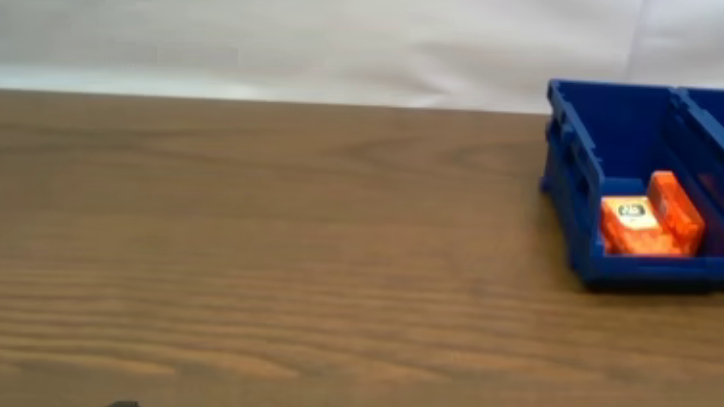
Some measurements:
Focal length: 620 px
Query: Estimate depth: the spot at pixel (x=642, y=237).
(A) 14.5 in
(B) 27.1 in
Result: (A)
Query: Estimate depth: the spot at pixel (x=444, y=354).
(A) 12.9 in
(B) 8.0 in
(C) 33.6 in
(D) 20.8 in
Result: (A)
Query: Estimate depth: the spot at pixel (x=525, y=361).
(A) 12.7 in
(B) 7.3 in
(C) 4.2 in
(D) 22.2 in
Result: (A)
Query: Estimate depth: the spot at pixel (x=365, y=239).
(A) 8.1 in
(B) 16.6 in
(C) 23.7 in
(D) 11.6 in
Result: (B)
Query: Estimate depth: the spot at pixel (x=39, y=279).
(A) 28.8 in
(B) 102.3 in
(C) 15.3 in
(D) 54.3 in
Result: (C)
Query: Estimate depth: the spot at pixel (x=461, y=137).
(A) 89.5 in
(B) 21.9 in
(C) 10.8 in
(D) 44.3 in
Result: (B)
